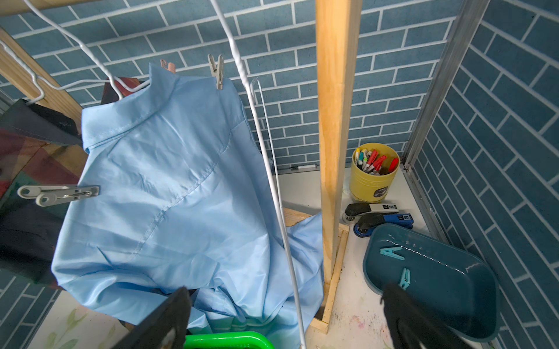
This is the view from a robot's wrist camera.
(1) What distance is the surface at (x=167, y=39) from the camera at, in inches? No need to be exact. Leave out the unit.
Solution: 18
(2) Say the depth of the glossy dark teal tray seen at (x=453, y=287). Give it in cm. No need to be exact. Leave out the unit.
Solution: 46
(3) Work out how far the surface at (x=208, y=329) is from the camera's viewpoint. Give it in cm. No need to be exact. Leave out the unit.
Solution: 43
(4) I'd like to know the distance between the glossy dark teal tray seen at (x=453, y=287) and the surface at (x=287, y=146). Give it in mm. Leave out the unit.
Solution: 569
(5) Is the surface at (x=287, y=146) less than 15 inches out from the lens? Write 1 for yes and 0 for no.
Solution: 0
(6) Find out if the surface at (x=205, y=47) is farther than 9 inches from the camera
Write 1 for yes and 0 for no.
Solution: 1
